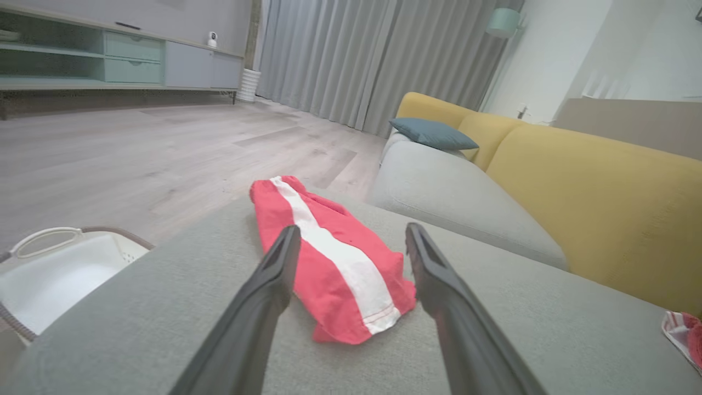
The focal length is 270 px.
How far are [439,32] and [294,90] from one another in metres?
2.080

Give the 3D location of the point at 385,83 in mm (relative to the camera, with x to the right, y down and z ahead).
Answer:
(479, -1722, 3641)

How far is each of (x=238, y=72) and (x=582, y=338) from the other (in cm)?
330.9

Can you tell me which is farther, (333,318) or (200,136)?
(200,136)

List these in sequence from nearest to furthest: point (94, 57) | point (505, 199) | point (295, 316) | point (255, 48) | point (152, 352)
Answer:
point (152, 352) < point (295, 316) < point (505, 199) < point (94, 57) < point (255, 48)

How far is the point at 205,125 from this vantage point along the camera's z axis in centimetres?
194.4

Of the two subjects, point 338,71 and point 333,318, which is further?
point 338,71

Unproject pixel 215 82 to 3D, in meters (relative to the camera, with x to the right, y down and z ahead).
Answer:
(-1.286, -1.208, 2.507)

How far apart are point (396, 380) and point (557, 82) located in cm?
230.5

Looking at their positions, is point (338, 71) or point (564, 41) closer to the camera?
point (564, 41)

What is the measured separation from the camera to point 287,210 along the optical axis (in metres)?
0.353

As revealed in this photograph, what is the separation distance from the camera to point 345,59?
11.805 feet

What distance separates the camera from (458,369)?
0.061 m

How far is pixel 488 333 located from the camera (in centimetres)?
6.0

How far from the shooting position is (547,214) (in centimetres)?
93.4

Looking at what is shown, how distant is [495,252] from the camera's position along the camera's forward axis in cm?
49.3

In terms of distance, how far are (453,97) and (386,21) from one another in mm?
1297

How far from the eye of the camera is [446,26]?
3278 millimetres

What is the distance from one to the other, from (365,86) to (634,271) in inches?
141.16

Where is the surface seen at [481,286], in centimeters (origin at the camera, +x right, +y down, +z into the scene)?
(18.2, 10.7, 37.0)

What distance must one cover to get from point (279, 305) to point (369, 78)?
3.976m

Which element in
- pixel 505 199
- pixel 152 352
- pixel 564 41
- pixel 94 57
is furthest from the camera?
pixel 564 41

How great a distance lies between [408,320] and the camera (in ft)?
0.928
